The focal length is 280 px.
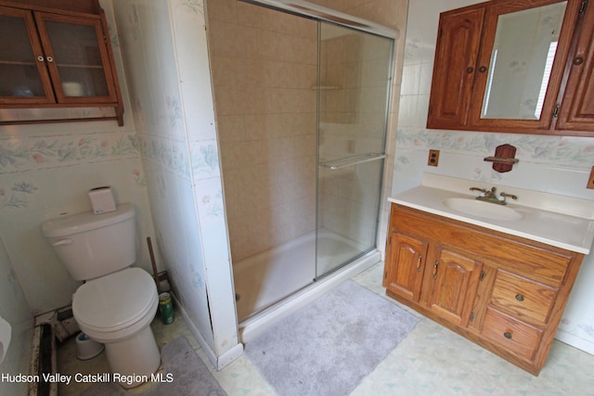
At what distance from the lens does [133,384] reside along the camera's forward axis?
143cm

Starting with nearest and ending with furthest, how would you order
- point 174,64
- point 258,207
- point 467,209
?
point 174,64 → point 467,209 → point 258,207

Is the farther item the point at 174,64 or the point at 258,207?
the point at 258,207

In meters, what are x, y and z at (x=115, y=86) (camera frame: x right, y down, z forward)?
(-0.98, -0.60, 1.50)

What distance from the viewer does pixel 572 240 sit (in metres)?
1.22

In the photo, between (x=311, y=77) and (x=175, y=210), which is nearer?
(x=175, y=210)

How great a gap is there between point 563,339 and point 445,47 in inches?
75.0

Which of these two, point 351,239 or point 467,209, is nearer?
point 467,209

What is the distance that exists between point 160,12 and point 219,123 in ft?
3.19

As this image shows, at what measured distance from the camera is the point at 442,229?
1.61 metres

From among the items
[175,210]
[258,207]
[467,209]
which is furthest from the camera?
[258,207]

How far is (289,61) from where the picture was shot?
228cm

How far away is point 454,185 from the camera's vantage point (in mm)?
1905

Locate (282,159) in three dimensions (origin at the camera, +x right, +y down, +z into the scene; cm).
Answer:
(-13, -34, 247)

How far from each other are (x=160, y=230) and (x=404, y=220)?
159cm

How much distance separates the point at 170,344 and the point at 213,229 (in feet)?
2.98

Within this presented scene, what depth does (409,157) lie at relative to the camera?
6.91 ft

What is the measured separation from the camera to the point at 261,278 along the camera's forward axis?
7.40 feet

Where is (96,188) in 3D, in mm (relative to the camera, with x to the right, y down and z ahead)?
(-1196, -55, 1660)

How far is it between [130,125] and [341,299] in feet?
5.98

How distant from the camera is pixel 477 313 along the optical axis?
157cm

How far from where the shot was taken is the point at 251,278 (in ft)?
7.43

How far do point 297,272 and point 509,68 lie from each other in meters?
1.95
